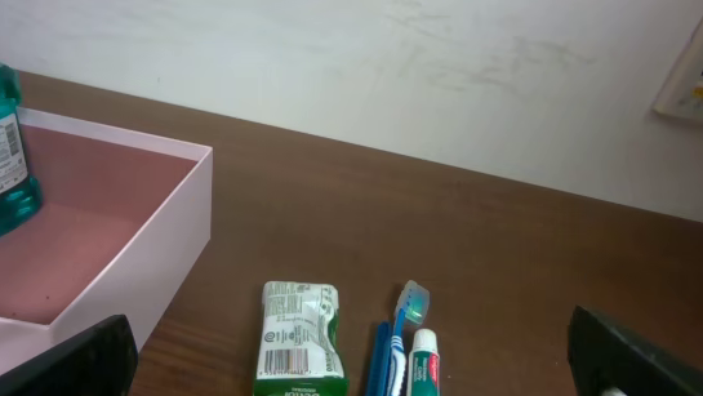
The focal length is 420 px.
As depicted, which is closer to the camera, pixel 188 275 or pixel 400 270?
pixel 188 275

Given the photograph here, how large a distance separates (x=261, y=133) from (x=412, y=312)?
1.219ft

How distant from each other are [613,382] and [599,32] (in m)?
0.570

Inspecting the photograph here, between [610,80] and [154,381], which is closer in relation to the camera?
[154,381]

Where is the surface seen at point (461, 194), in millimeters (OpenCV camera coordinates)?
(145, -6, 562)

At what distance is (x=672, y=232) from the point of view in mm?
591

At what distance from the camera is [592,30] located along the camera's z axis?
20.70 inches

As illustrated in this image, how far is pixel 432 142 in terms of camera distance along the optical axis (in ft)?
2.038

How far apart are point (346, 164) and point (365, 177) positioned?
1.53 inches

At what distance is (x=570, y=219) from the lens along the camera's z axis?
56.3 cm

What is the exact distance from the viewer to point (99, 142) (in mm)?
331

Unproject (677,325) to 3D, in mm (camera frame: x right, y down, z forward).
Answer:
(312, 122, 414)

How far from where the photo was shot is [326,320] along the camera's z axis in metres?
0.291

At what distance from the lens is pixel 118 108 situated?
0.577m

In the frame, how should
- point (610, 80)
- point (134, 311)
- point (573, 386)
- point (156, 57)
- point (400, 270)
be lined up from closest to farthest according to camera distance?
point (134, 311)
point (573, 386)
point (400, 270)
point (610, 80)
point (156, 57)

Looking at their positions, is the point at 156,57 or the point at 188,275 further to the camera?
the point at 156,57

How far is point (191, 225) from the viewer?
318 millimetres

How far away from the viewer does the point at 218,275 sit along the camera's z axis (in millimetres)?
344

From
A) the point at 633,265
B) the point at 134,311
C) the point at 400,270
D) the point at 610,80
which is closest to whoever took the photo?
the point at 134,311

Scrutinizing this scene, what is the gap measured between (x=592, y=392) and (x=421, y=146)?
0.554 metres

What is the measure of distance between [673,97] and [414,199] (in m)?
0.368

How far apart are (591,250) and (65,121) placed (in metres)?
0.561

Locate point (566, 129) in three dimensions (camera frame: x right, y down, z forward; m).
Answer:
(0.301, -0.096, 0.592)
